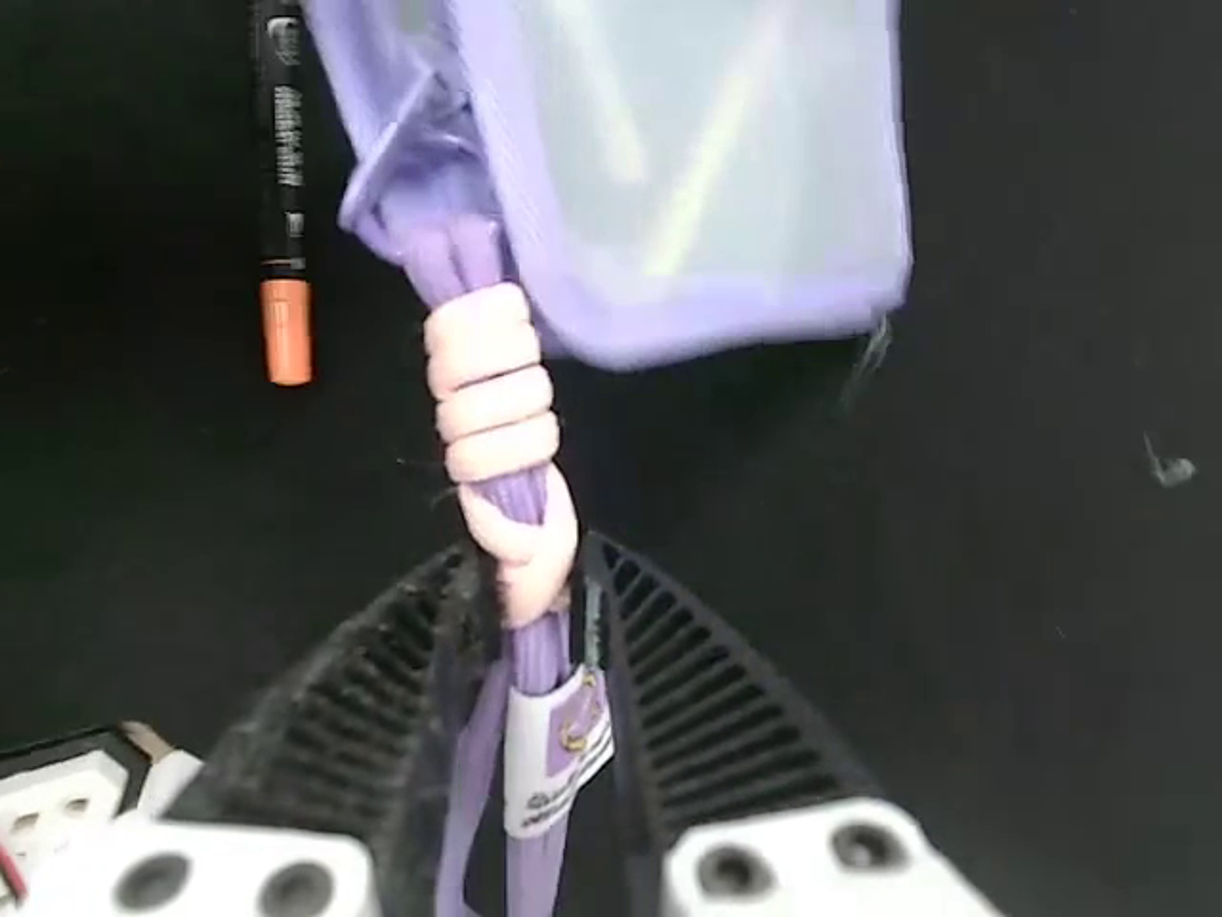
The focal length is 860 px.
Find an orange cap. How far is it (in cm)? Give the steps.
Pixel: (287, 297)
Opposite edges: (284, 279), (289, 384)
Span in the image = sqrt((289 - 284)^2 + (384 - 279)^2) = 105 px
True span ≈ 2.6 cm
Depth = focal length * true span / span in the image = 860 * 2.6 / 105 = 21.3 cm
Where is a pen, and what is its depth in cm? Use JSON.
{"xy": [273, 42], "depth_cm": 21.5}
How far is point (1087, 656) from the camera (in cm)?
33.4
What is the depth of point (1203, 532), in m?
0.360
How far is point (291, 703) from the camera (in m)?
0.094
